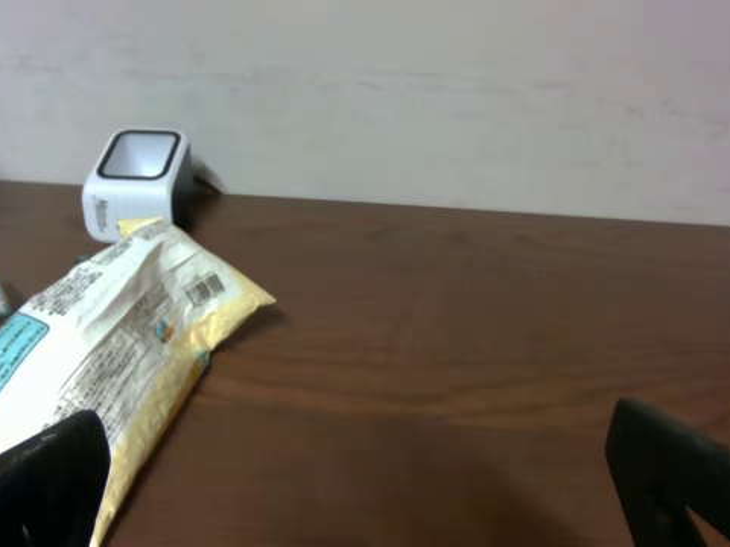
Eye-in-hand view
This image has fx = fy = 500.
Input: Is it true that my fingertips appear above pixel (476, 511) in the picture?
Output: Yes.
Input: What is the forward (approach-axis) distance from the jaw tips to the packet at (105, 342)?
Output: 16.2 cm.
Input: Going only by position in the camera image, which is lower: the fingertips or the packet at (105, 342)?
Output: The fingertips.
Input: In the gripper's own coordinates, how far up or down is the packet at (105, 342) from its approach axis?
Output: 8.0 cm down.
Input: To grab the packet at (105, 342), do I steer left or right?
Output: Left.
